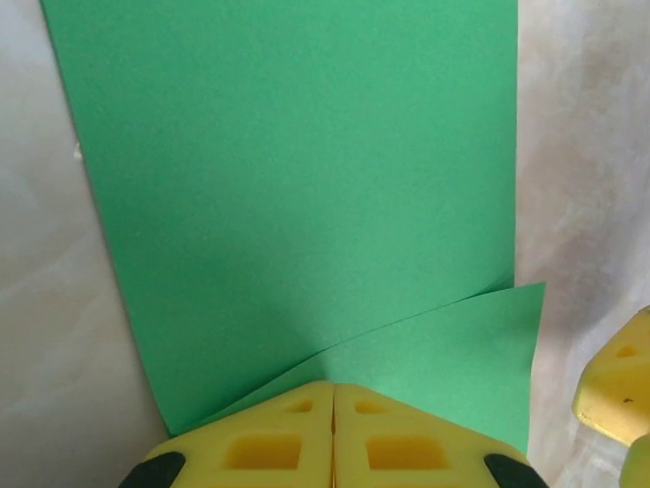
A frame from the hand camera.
depth of pixel column 159, row 190
(in centimetres)
Answer: roughly 7 centimeters
If I drew a straight line from pixel column 482, row 345 to pixel column 258, row 203, how long would it be (centimetres)?
Answer: roughly 8 centimeters
In this picture, how far from the camera is pixel column 53, row 248 (centimetres)?
Answer: roughly 6 centimeters
Which of pixel column 482, row 345 and pixel column 201, row 304 is the camera farther from?
Answer: pixel column 482, row 345
Depth estimate for pixel column 395, row 109, please. (in centimetres)
Answer: roughly 9 centimeters
From the camera, how far is pixel column 258, row 203 (centimetres)?
Answer: roughly 8 centimeters
How far away does pixel column 160, row 457 sit from the point where this was shot (centimetres)?
Answer: roughly 6 centimeters
distance pixel column 395, row 109 and pixel column 160, row 457
(in centimetres)
Answer: roughly 7 centimeters
